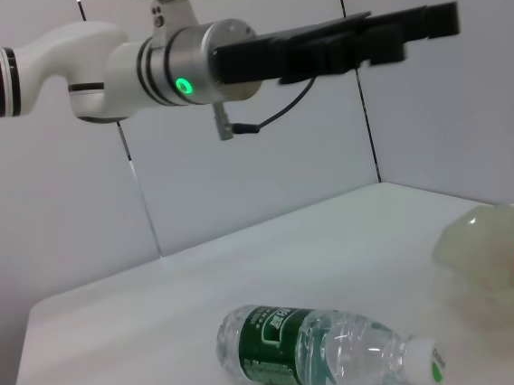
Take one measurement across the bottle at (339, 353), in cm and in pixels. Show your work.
Physical size: about 18.0 cm
Edges: (217, 345), (443, 360)
Size in pixels = sqrt((443 - 217)^2 + (360 - 345)^2) = 226 px
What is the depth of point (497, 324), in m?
0.46
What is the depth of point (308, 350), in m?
0.40
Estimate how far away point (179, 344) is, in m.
0.56
